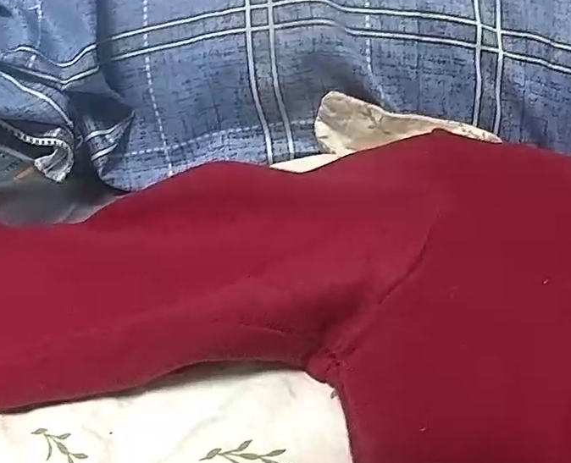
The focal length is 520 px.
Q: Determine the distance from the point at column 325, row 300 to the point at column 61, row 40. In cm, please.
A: 26.7 centimeters
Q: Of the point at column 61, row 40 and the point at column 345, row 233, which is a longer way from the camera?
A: the point at column 61, row 40
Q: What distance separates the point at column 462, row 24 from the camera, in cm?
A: 30.8 centimeters
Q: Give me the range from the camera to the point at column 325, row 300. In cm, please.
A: 17.9 centimeters
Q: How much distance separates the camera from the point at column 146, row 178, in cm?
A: 37.1 centimeters
